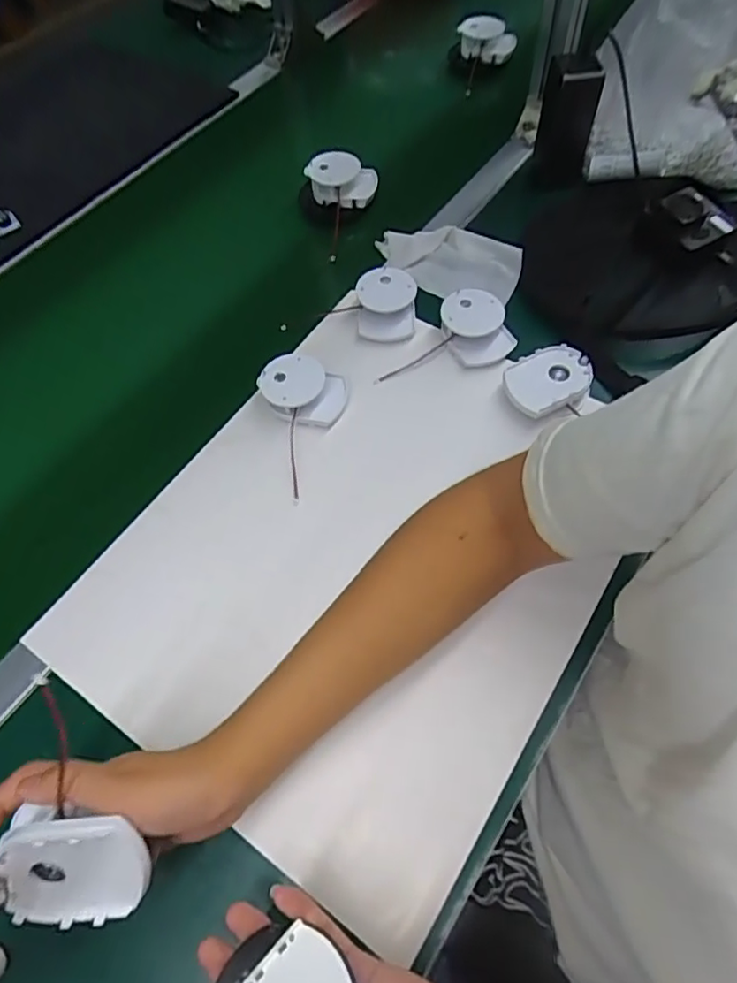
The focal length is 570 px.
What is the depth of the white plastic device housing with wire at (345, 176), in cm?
70.3
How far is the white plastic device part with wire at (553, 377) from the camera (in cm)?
54.7
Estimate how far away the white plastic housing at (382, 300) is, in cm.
60.4
